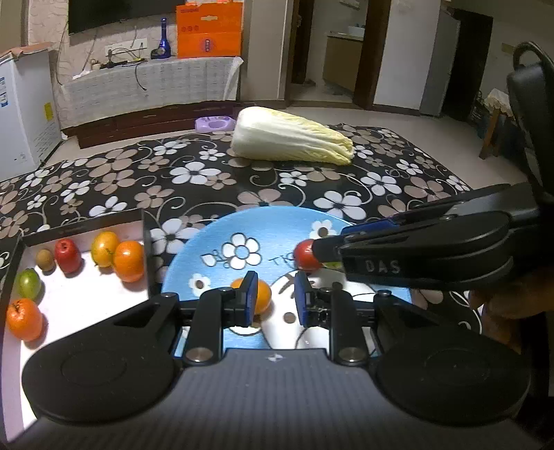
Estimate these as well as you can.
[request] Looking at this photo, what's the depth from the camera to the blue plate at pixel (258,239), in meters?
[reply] Roughly 0.267 meters from the viewpoint.
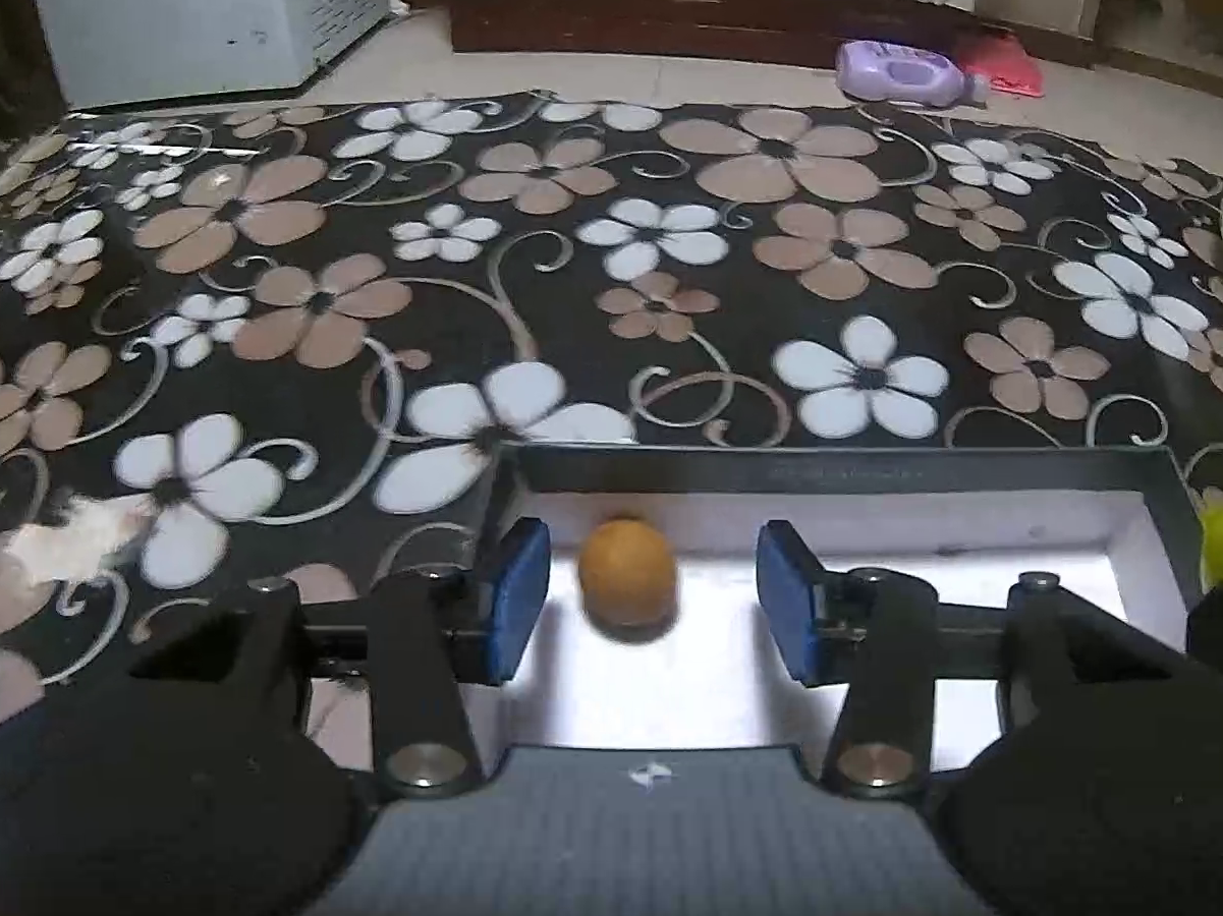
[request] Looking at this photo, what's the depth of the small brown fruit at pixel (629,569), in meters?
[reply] Roughly 0.170 meters from the viewpoint.
